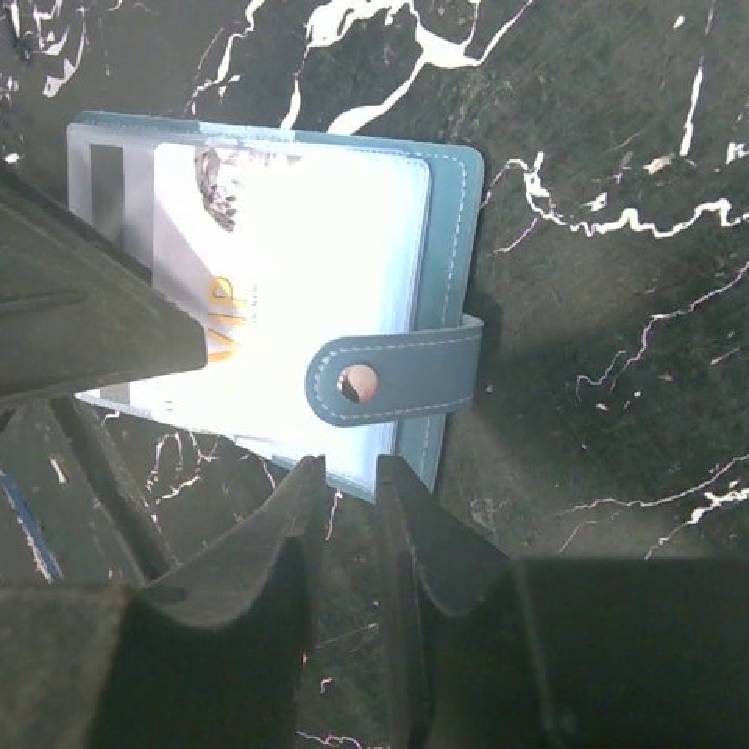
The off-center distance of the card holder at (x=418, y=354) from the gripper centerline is 2 cm to the right.
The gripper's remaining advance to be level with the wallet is 7 cm.
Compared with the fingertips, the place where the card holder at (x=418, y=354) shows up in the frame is higher.
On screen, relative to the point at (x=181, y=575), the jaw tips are higher.
